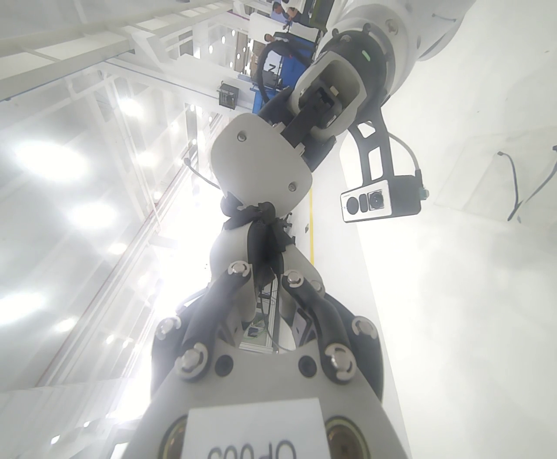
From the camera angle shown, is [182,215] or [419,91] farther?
[182,215]

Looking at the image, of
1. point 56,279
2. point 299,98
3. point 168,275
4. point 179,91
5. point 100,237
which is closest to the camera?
point 299,98

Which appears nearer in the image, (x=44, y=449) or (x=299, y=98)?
(x=299, y=98)

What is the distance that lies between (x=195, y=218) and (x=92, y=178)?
9.358ft

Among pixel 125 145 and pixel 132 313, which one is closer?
pixel 125 145

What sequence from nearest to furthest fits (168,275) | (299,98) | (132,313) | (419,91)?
(299,98)
(419,91)
(132,313)
(168,275)

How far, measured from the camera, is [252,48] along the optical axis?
19.241ft

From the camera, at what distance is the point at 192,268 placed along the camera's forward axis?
6.217 meters

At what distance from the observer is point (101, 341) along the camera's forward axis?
463.2cm

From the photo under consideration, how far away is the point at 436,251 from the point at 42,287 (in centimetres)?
530.9

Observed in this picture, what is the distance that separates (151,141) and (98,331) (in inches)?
191.32

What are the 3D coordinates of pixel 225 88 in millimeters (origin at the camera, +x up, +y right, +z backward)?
(3797, -1156, -5285)

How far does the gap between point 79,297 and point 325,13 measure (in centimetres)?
630.9

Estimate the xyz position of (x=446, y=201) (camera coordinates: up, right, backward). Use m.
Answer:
(0.043, 0.283, -0.308)

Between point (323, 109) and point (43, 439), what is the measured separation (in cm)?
686.8

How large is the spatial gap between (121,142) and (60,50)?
156.8 centimetres

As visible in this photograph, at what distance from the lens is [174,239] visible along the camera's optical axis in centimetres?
615.3

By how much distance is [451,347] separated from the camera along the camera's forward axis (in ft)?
0.836

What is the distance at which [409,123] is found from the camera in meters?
0.434

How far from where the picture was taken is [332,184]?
2.426m

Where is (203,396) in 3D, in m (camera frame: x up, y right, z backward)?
(-0.048, -0.018, -0.055)

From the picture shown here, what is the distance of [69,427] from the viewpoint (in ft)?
13.589

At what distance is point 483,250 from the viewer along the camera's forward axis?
0.245 m
